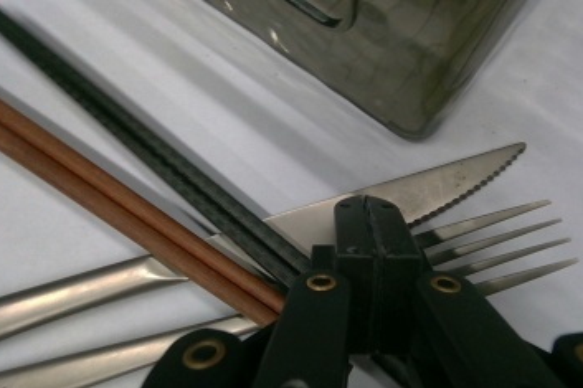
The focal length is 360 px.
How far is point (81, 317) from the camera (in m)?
0.11
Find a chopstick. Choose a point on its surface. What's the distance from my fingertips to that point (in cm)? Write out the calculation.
Where the fingertips would meet: pixel (355, 219), depth: about 11.2 cm
Chopstick: pixel (7, 129), depth: about 11.6 cm
Forward = object depth - fingertip depth = 11.6 - 11.2 = 0.4 cm
Right of the fingertips: about -11.3 cm
Down from the fingertips: about -2.9 cm
Distance = sqrt(forward^2 + right^2 + down^2) = sqrt(0.4^2 + (-11.3)^2 + (-2.9)^2) = 11.7 cm
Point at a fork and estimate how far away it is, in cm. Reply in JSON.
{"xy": [60, 375], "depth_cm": 10.0}
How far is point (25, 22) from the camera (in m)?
0.14
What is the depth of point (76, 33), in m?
0.14
